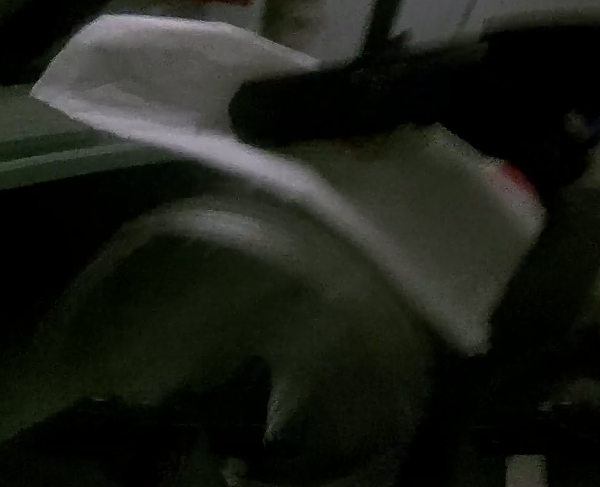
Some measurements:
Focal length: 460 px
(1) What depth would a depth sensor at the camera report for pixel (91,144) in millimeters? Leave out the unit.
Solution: 284
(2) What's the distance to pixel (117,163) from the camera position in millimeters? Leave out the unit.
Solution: 292
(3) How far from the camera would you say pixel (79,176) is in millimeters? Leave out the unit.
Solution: 279
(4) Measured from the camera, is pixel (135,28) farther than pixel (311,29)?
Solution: Nope.
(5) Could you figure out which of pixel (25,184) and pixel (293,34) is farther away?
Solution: pixel (293,34)
